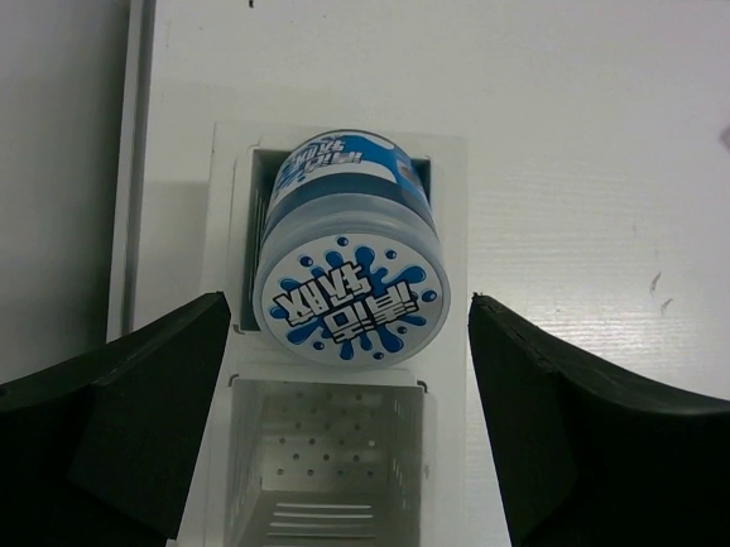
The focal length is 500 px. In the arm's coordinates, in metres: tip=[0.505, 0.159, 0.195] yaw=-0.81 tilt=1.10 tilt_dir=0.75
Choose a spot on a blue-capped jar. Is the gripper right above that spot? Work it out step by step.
Blue-capped jar: pixel (351, 279)
Going straight down, the gripper lands at: (343, 307)
Error right in the image: about 0.002 m
Error up in the image: about 0.008 m
Image right, in the arm's axes = (cos(yaw), sin(yaw)) = (cos(-0.81), sin(-0.81)) = (0.689, -0.724)
Image up, in the arm's axes = (-sin(yaw), cos(yaw)) = (0.724, 0.689)
Move = error right * image right + error up * image up = 0.002 * (0.689, -0.724) + 0.008 * (0.724, 0.689) = (0.007, 0.004) m
Target = tip + move = (0.505, 0.159) + (0.007, 0.004) = (0.512, 0.163) m
Distance to move = sqrt(0.007^2 + 0.004^2) = 0.008 m
Lined up (within 0.02 m)? 0.008 < 0.02, so yes
